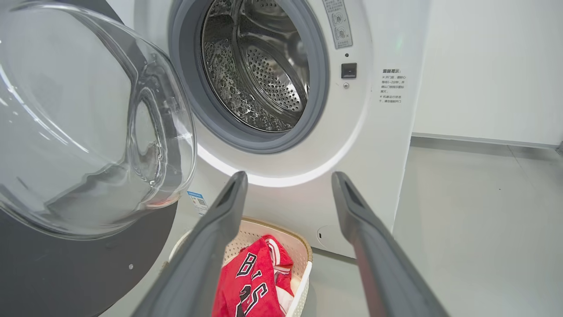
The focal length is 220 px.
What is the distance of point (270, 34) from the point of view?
0.657 meters

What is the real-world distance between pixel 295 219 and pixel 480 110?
0.752m

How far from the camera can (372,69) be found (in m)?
0.280

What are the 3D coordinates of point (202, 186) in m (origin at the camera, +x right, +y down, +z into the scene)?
(-0.214, 0.034, 0.583)

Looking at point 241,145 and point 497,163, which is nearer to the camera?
point 241,145

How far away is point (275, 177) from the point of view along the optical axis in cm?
47.7

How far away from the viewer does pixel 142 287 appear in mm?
545

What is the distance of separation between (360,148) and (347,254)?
0.295 meters

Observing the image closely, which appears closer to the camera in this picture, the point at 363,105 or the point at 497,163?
the point at 363,105

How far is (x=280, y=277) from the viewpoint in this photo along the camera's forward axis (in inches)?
18.92

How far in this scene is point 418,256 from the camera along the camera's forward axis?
0.526 metres

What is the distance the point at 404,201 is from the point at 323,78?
53.0 centimetres

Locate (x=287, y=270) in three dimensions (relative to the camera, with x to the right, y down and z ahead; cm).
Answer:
(1.2, 22.4, 50.4)

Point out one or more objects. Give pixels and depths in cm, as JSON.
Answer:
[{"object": "machine", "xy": [378, 145], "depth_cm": 33.2}, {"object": "steel drum", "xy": [260, 66], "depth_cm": 74.1}, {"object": "basket", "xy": [304, 251], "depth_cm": 44.9}, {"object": "white wall", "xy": [483, 66], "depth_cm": 64.3}]

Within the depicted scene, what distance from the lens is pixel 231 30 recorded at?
668mm

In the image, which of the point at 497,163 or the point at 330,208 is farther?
the point at 497,163

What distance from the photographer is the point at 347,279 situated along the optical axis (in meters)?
0.503

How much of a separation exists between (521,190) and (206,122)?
3.115ft
